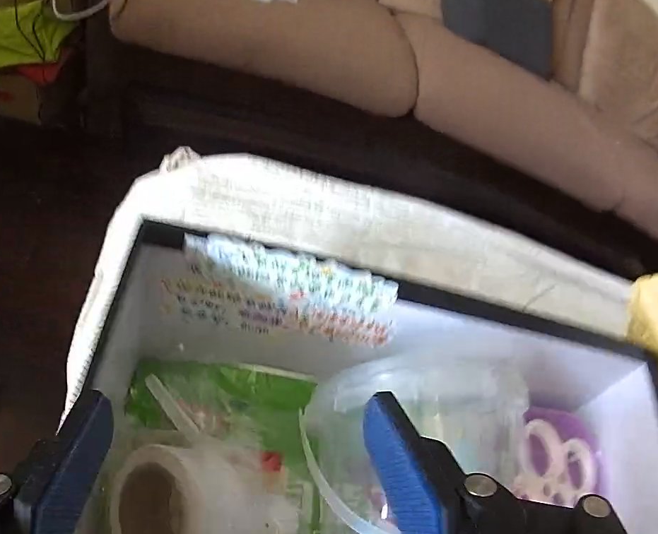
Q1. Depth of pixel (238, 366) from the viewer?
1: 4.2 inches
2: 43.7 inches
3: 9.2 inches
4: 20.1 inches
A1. 3

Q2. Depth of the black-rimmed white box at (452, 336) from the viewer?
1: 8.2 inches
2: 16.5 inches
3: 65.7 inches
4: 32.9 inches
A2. 1

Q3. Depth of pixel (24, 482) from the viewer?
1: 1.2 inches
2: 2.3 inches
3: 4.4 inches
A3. 2

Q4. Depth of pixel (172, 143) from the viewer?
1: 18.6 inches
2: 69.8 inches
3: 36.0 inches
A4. 3

